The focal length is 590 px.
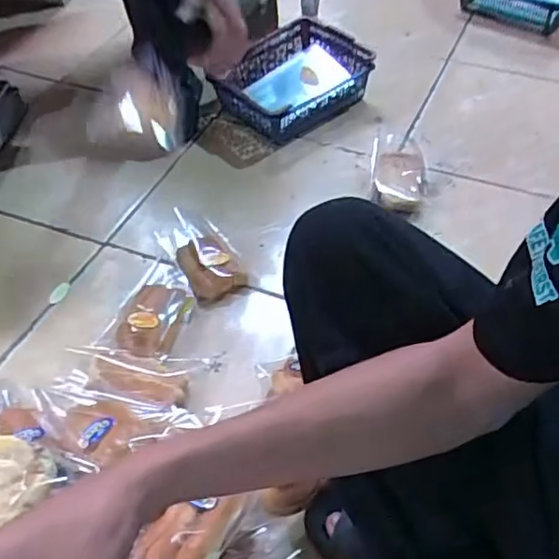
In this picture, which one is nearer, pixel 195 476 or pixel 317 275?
pixel 195 476

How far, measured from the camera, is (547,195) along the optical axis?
105.8 centimetres

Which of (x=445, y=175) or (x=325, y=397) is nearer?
(x=325, y=397)

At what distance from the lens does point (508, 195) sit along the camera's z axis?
42.67 inches

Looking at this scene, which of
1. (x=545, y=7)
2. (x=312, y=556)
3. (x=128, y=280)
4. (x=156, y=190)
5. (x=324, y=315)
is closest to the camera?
(x=324, y=315)

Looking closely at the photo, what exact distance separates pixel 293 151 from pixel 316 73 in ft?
0.69

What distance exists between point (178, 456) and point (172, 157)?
925 millimetres

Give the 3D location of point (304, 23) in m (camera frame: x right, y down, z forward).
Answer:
(0.058, -0.558, 1.339)

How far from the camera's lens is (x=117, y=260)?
3.475 feet

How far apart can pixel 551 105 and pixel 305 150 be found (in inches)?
22.17

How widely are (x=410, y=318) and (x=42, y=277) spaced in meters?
0.85

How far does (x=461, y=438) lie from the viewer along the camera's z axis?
0.42 m

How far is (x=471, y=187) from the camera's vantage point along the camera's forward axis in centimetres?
111.9

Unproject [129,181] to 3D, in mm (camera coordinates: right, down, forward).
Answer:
(-301, -195, 1247)

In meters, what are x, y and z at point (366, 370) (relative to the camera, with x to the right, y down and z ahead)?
(0.063, 0.065, 0.413)

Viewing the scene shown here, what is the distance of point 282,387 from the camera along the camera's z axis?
0.82 m

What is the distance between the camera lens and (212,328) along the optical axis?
93.0cm

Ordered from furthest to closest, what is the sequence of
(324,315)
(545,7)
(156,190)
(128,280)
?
(545,7) > (156,190) > (128,280) > (324,315)

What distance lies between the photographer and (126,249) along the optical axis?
1078mm

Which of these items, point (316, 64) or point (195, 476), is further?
point (316, 64)

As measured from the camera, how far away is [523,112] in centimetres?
127.1

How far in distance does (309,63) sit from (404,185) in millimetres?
406

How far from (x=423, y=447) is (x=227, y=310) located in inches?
22.78
